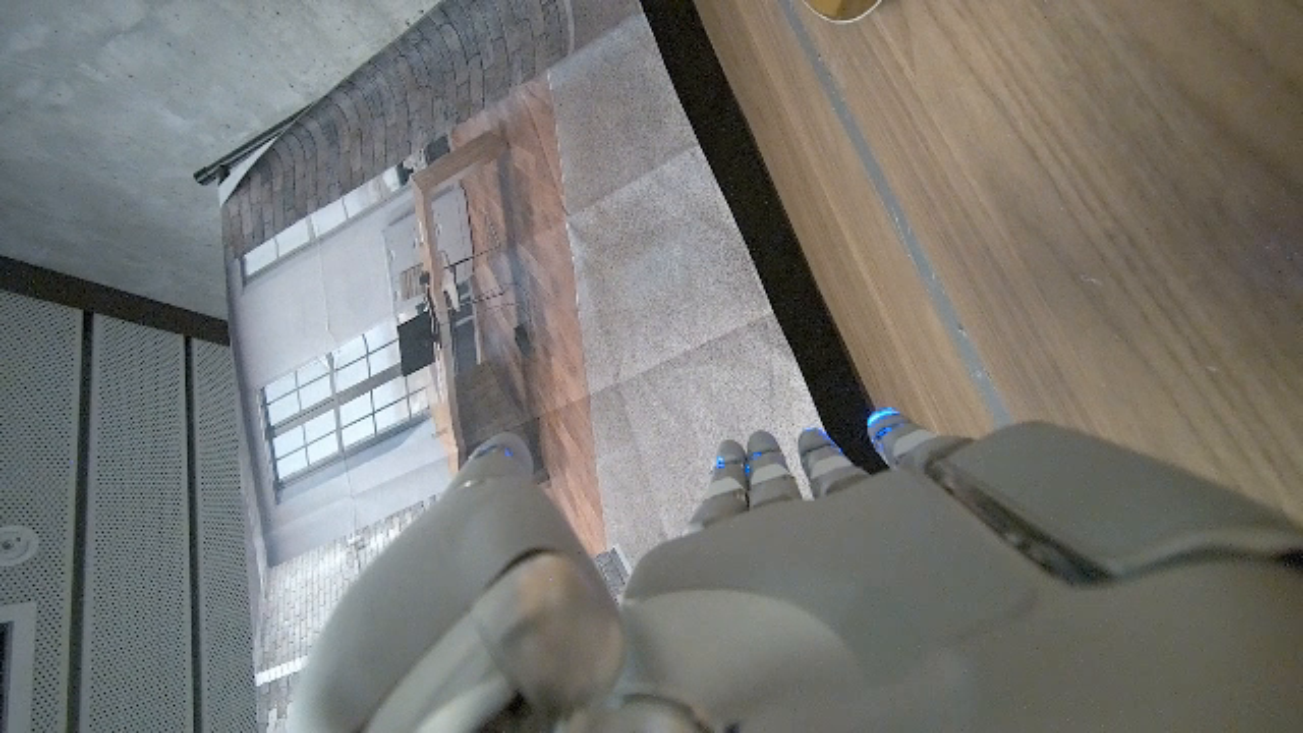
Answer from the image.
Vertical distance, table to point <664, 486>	9.3 inches
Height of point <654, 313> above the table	7.5 inches
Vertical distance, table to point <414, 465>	21.7 inches
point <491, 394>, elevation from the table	16.7 inches
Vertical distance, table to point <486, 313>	16.0 inches
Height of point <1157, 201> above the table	0.0 inches
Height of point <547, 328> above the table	12.9 inches
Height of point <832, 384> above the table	1.1 inches
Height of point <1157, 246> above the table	0.0 inches
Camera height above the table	4.9 inches
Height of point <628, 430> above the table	10.2 inches
